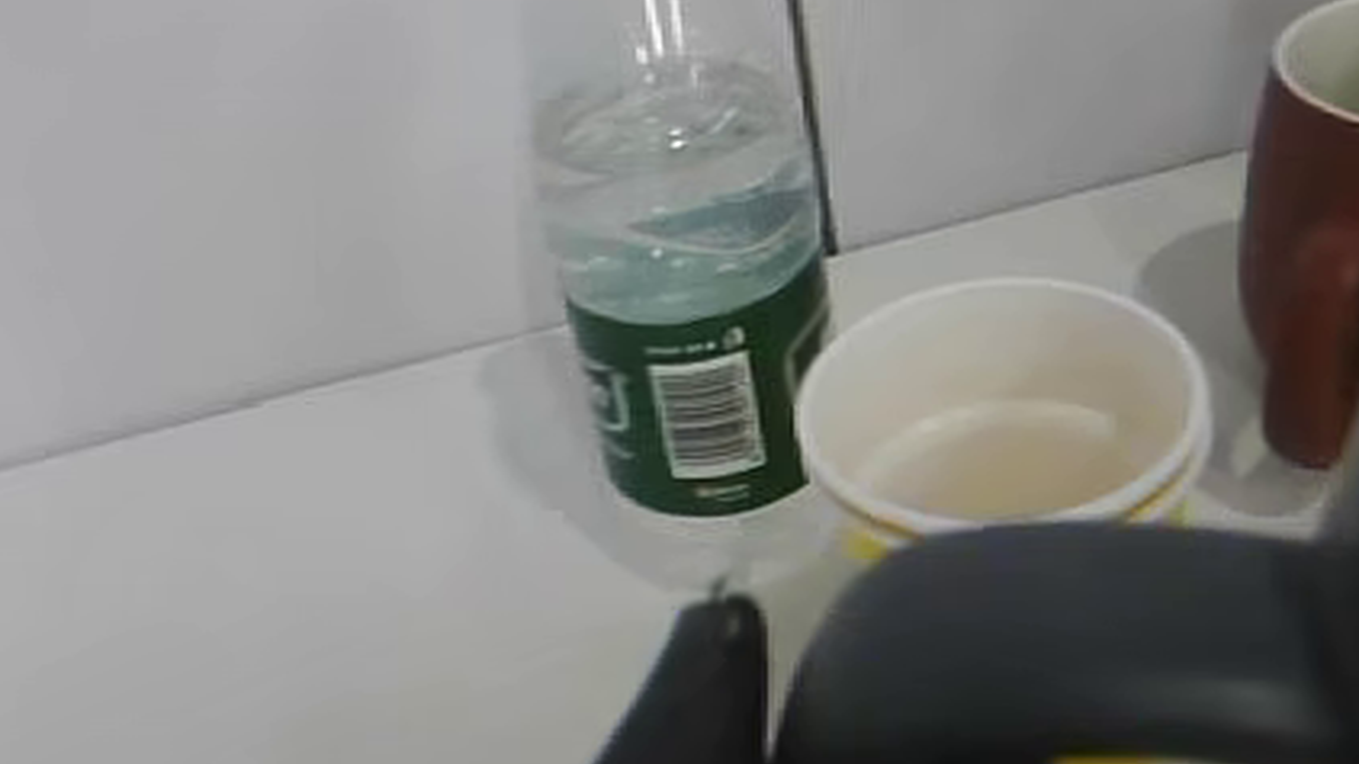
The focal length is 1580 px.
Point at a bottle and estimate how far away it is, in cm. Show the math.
Location: (673, 158)
Opposite edges: (539, 179), (807, 145)
Size in pixels = √((807 − 539)² + (179 − 145)²) = 270 px
Actual size ≈ 5.7 cm
Depth = focal length × actual size / size in pixels = 1580 × 5.7 / 270 = 33.4 cm
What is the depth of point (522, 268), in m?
0.454
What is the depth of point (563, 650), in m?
0.352
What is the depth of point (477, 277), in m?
0.452
